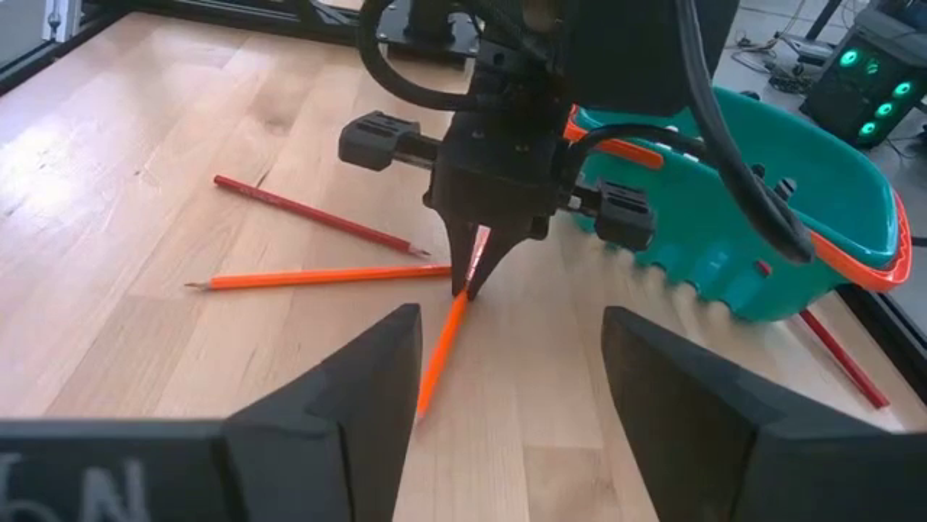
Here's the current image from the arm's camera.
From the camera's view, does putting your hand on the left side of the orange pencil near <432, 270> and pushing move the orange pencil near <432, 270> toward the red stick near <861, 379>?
yes
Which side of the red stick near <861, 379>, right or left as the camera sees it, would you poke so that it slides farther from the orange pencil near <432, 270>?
left
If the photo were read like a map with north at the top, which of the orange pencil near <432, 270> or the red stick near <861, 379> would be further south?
the red stick
